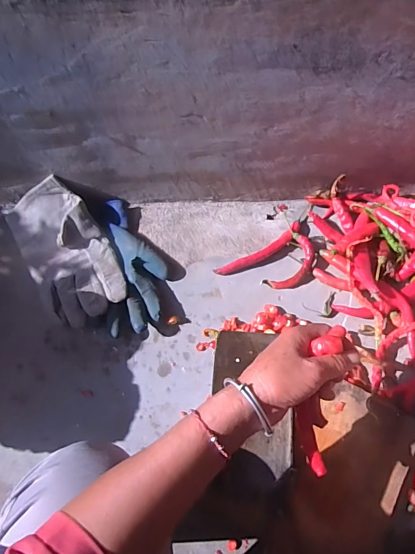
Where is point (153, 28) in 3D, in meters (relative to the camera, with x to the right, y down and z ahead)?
(-0.053, -0.241, 0.376)

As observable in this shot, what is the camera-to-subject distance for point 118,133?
0.49 m

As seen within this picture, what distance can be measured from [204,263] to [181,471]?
0.34 m

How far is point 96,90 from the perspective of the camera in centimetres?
43.8

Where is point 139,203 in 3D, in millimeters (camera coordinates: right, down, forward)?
(-111, -118, 620)

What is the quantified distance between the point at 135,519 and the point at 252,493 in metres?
0.20

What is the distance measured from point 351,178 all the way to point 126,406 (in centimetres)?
46.2

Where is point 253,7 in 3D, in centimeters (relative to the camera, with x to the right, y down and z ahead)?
(4.2, -24.7, 35.8)

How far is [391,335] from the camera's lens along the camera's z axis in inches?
19.99

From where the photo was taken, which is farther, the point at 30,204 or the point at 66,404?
the point at 30,204

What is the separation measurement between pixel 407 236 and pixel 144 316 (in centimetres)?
38.5

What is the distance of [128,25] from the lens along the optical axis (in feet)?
1.23

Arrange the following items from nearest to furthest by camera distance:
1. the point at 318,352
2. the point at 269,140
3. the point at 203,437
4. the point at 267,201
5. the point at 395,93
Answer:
the point at 203,437, the point at 318,352, the point at 395,93, the point at 269,140, the point at 267,201

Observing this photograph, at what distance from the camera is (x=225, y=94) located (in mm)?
438

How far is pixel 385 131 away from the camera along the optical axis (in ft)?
1.60

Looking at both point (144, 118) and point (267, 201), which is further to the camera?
point (267, 201)

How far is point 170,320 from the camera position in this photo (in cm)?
53.3

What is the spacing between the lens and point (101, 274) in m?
0.55

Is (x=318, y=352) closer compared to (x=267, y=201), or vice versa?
(x=318, y=352)

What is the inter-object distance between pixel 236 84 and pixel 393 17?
0.16 metres

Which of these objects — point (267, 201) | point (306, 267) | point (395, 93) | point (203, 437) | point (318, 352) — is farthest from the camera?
point (267, 201)

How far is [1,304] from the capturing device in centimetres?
55.4

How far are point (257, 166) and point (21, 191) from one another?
1.206 feet
